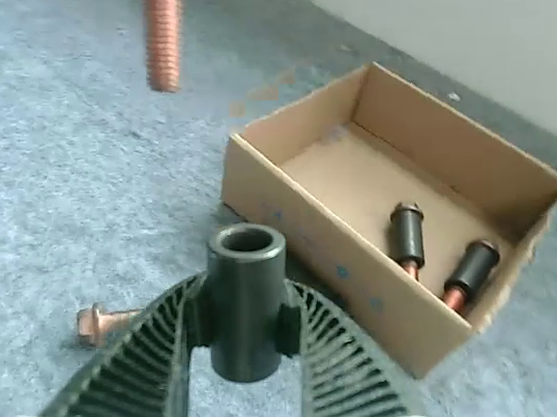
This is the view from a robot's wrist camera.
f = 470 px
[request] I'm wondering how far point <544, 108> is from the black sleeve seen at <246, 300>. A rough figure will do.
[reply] roughly 42 centimetres
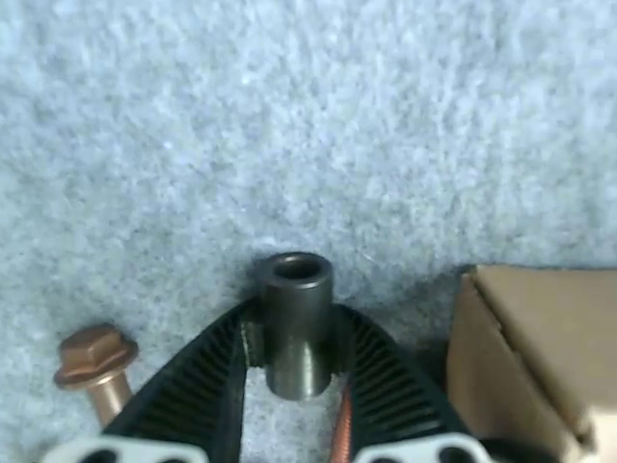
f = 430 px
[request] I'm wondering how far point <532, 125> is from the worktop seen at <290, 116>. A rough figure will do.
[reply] roughly 6 centimetres
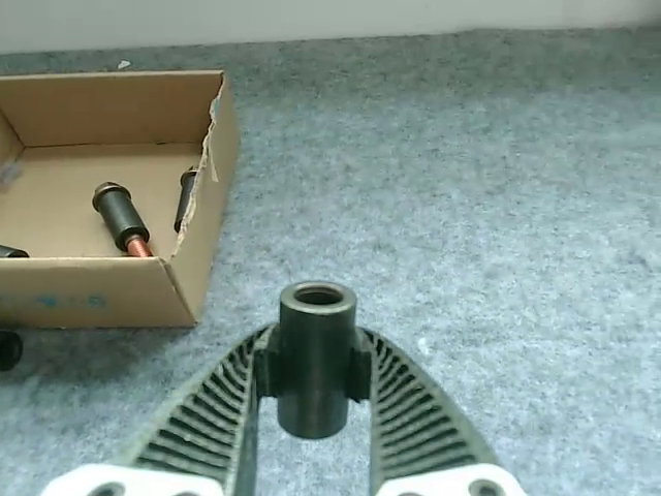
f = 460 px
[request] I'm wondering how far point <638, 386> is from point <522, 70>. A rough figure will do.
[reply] roughly 26 centimetres
